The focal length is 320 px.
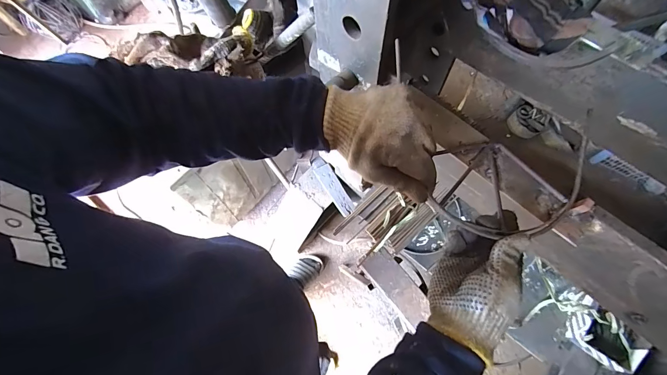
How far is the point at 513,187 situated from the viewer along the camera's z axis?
0.39 meters

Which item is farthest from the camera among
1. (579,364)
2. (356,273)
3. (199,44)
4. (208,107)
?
(356,273)

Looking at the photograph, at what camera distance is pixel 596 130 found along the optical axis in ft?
1.88

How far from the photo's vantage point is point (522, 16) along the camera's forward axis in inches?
18.28

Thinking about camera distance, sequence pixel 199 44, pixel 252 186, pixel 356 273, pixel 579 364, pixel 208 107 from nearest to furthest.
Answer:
1. pixel 208 107
2. pixel 199 44
3. pixel 579 364
4. pixel 356 273
5. pixel 252 186

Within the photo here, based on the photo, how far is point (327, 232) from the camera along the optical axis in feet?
4.30

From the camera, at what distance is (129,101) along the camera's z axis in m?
0.28

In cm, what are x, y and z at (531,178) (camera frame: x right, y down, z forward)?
(23.8, -1.1, 38.8)

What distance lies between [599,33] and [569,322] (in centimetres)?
71.2

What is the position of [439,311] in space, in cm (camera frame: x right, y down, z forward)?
(11.0, 12.8, 33.4)

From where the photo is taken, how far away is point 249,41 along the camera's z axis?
0.53m

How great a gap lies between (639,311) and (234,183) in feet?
3.37

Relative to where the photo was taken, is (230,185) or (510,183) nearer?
(510,183)

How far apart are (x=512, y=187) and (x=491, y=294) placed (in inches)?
5.73

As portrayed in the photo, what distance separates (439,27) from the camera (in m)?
0.67

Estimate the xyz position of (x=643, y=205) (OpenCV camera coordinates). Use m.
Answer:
(1.255, 0.072, 1.307)

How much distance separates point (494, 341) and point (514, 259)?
0.08 metres

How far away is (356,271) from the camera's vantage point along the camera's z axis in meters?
1.12

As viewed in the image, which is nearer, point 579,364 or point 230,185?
point 579,364

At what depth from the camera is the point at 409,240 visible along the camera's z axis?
0.90 metres

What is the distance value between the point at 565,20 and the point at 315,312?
43.85 inches

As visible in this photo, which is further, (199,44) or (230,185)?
(230,185)

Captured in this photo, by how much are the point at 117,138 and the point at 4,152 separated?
8.6 cm
